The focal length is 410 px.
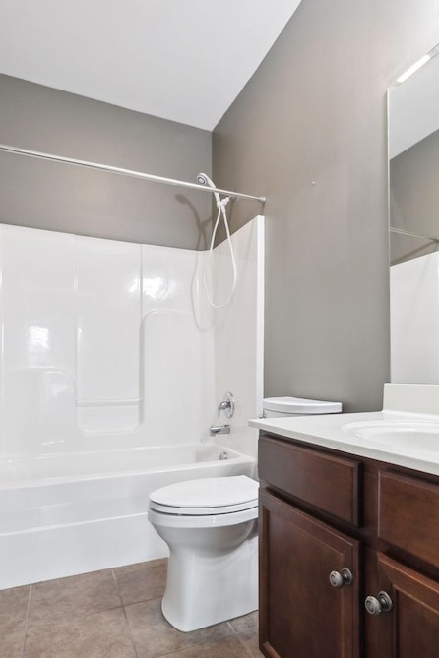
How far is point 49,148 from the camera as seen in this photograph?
9.18ft

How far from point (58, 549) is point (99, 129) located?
101 inches

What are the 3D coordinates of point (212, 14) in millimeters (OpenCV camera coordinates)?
(-26, -1563, 2222)

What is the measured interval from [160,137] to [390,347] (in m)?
2.41

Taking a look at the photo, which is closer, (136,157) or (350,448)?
(350,448)

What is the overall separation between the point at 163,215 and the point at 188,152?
533 mm

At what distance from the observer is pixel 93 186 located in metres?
2.87

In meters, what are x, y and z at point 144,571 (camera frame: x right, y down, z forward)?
(-0.36, 1.17, 1.89)

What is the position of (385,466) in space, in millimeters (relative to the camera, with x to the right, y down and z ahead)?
(301, 251, 707)

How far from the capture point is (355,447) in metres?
0.76

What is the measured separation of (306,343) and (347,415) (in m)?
0.66

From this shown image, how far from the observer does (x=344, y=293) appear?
1658 mm

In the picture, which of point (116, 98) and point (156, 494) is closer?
point (156, 494)

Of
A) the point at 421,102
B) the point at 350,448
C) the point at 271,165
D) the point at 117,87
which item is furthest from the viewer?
the point at 117,87

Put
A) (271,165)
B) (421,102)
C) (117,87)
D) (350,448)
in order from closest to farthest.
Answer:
1. (350,448)
2. (421,102)
3. (271,165)
4. (117,87)

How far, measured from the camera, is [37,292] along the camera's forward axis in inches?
104

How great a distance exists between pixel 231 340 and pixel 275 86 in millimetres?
1433

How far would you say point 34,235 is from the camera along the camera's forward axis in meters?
2.67

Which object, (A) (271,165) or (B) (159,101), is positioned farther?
(B) (159,101)

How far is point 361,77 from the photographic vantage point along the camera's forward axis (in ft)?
5.41

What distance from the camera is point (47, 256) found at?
267 cm

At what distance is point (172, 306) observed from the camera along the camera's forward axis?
2955 millimetres

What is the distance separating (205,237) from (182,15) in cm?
126
